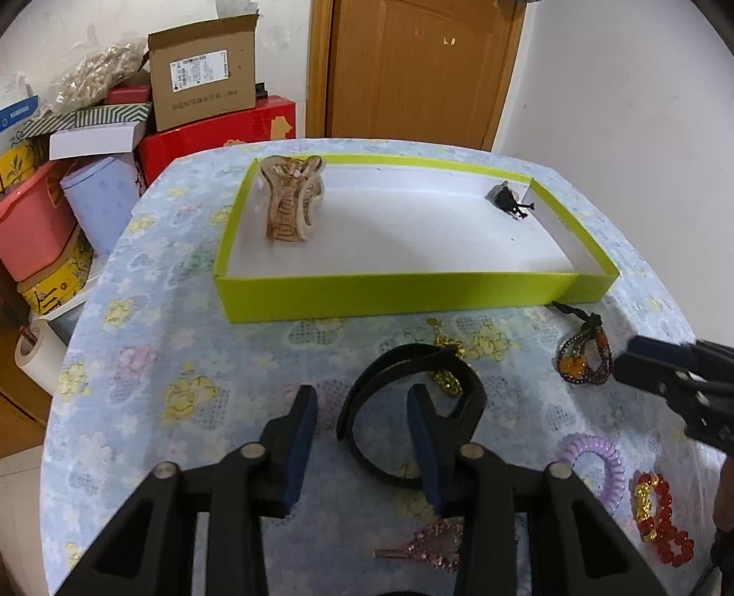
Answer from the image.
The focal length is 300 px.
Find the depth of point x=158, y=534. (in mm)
37 millimetres.

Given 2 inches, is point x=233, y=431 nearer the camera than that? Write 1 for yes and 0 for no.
0

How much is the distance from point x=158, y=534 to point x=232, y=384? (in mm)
93 millimetres.

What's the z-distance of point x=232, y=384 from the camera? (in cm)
12.8 centimetres.

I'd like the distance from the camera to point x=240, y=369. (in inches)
5.3 inches.

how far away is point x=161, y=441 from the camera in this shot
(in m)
0.102 metres.

